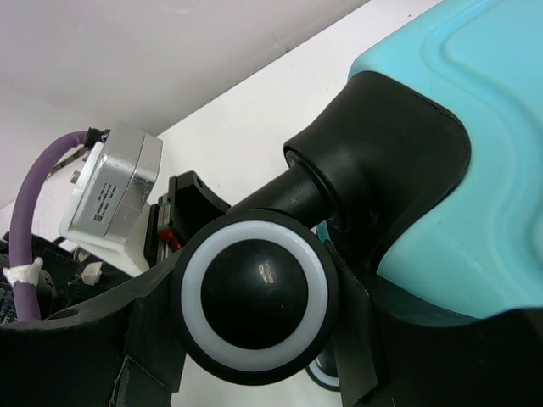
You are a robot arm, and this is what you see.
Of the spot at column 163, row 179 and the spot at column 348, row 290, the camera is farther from the spot at column 163, row 179.
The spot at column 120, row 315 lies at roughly seven centimetres from the camera.
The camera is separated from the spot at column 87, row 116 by fifty-four centimetres.
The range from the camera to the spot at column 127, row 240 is sixteen centimetres.
